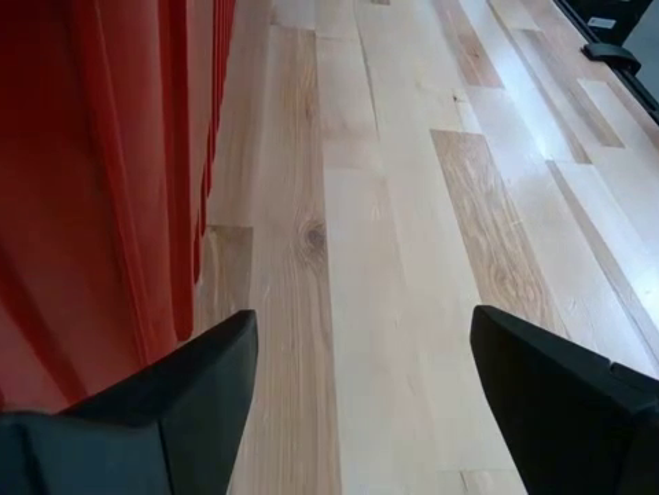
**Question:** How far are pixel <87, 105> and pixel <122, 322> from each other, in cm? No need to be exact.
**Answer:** Close to 7 cm.

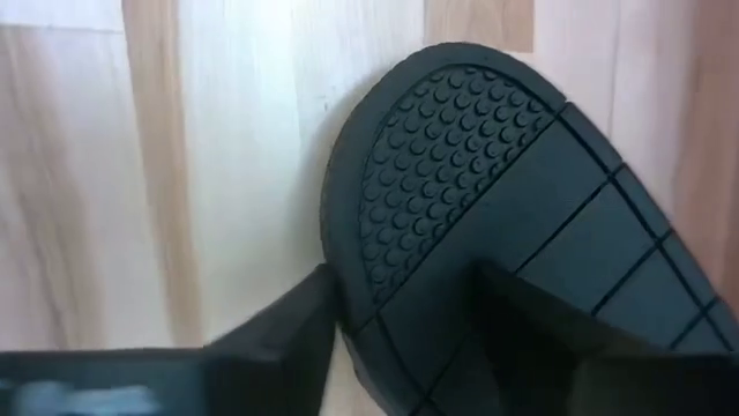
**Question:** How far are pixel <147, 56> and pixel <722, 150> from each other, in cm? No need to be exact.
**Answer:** Close to 23 cm.

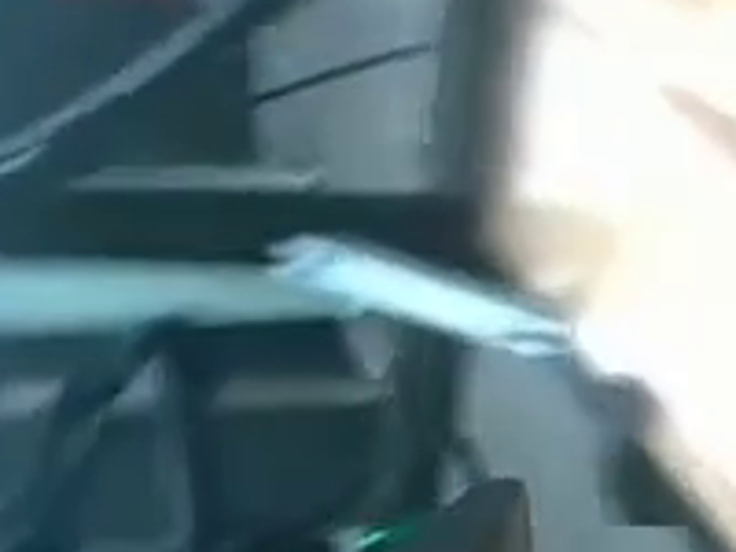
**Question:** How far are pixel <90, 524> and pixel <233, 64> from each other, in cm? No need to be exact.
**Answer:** Close to 34 cm.

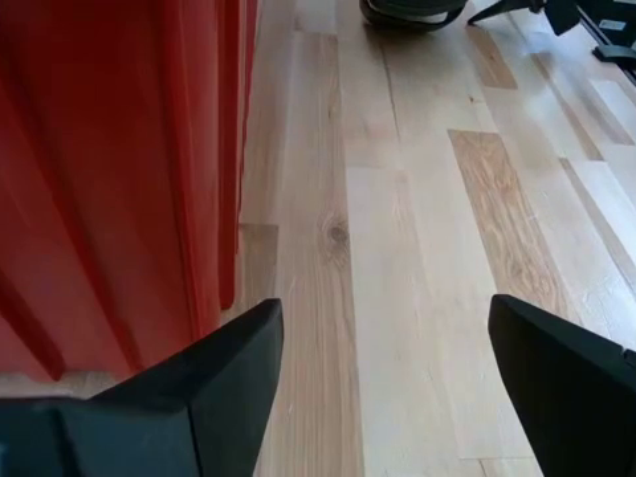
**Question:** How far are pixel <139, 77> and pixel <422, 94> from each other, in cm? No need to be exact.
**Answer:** Close to 33 cm.

